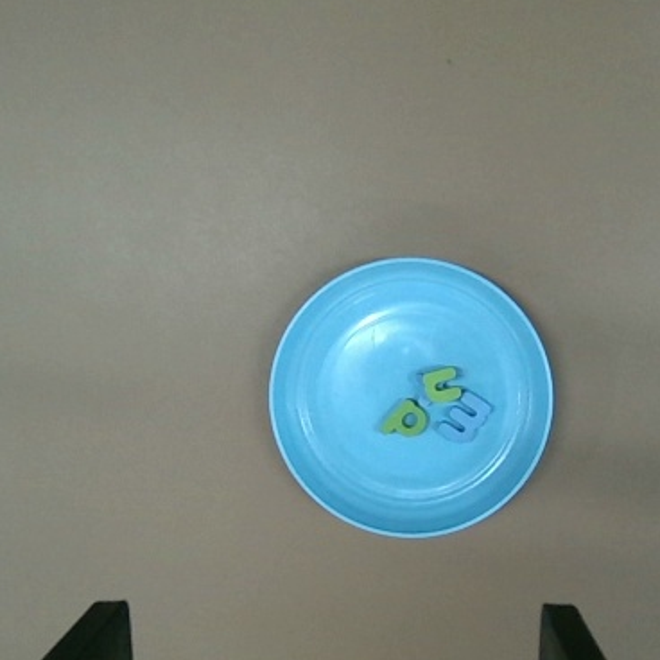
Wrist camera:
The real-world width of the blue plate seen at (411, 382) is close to 20cm.
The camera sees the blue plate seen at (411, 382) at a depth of 51cm.
